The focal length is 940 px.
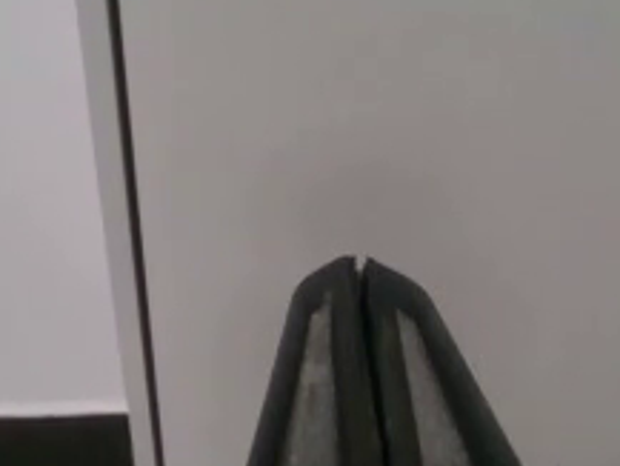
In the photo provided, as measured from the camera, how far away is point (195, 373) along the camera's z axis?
1.054ft

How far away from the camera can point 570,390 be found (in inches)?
13.93

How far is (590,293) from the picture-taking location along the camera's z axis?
32.6 cm

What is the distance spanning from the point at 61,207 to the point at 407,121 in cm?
36.6

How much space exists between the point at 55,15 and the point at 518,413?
33.5cm

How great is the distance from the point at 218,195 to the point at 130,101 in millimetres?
40

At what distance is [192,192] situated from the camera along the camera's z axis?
0.28 m

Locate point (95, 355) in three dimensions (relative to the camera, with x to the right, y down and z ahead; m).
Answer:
(-0.154, 0.088, 0.660)

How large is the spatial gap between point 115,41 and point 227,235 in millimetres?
70

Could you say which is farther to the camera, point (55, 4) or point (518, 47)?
point (55, 4)

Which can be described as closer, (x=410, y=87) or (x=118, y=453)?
(x=410, y=87)

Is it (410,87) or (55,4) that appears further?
(55,4)

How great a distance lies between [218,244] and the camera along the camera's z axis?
11.51 inches

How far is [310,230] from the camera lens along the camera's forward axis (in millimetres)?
295

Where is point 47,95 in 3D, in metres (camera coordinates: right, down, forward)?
(-0.154, -0.079, 0.551)

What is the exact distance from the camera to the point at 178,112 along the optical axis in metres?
0.27

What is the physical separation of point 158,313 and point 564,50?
14.6 centimetres

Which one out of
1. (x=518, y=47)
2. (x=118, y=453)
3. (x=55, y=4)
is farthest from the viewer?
(x=118, y=453)

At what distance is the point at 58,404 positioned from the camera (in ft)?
2.23

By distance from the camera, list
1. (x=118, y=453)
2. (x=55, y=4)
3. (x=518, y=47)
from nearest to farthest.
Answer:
(x=518, y=47)
(x=55, y=4)
(x=118, y=453)

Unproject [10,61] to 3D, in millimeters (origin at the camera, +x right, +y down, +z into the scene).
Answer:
(-171, -96, 538)

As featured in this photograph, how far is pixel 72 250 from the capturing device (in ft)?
2.01

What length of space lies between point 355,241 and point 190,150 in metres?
0.06
